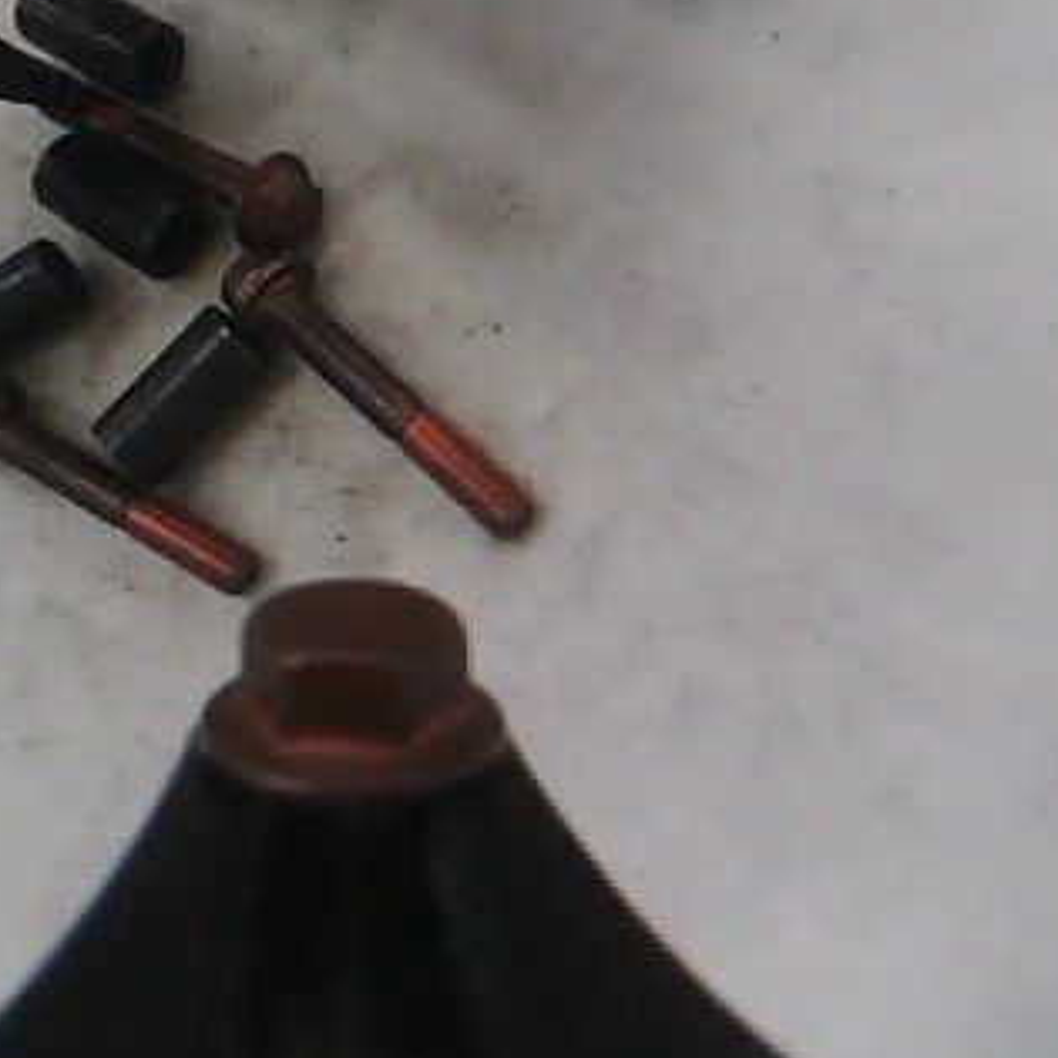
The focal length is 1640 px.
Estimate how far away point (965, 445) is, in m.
0.270
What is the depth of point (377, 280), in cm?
31.7
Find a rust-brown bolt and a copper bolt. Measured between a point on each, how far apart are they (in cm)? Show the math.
Rust-brown bolt: at (270, 287), depth ≈ 30.9 cm
Copper bolt: at (270, 203), depth ≈ 30.9 cm
Offset in the image plane ≈ 1.6 cm
Depth offset = 30.9 − 30.9 = 0.0 cm
Distance = √(offset in the image plane² + depth offset²) = √(1.6² + 0.0²) = 1.6 cm
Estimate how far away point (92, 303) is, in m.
0.340
